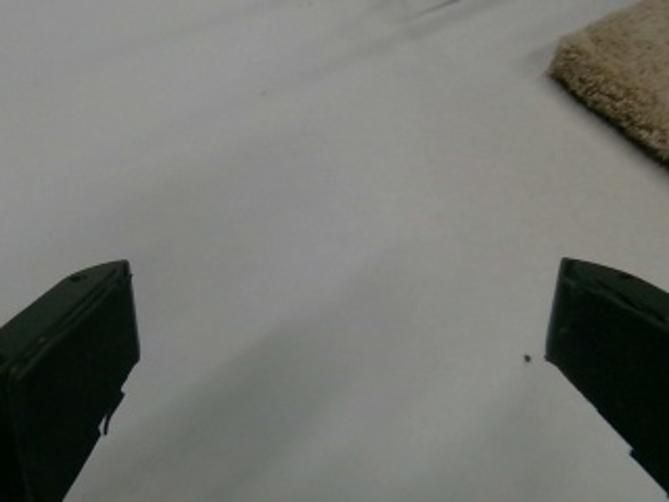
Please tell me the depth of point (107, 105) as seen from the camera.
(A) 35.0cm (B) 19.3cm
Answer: B
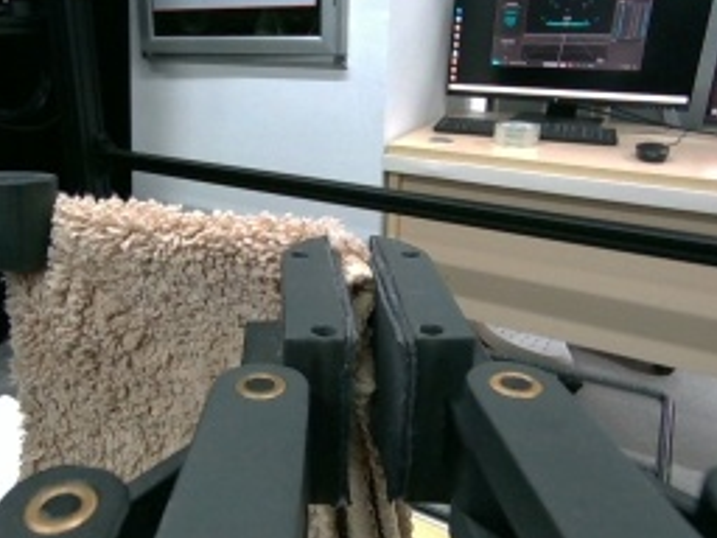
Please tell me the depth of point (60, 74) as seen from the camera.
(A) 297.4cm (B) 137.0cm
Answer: B
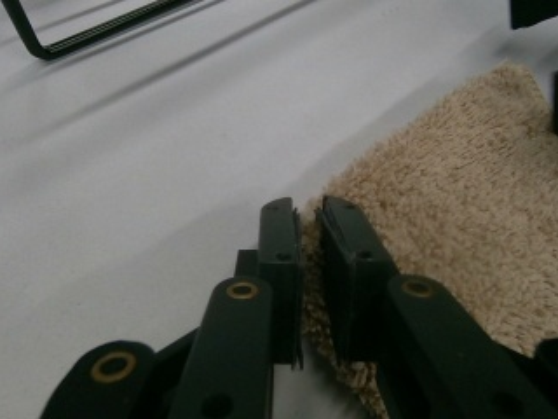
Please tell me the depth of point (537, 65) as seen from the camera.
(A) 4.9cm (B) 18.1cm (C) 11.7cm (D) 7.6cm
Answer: B
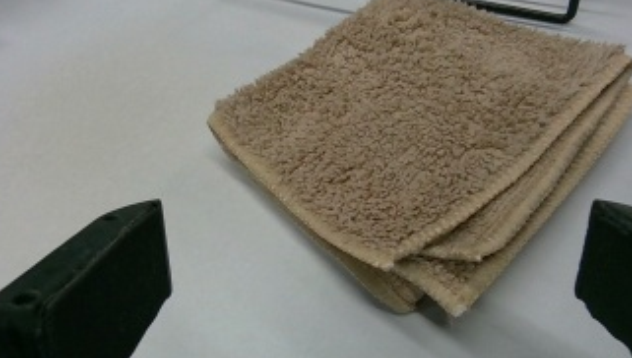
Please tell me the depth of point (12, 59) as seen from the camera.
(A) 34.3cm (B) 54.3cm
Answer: A
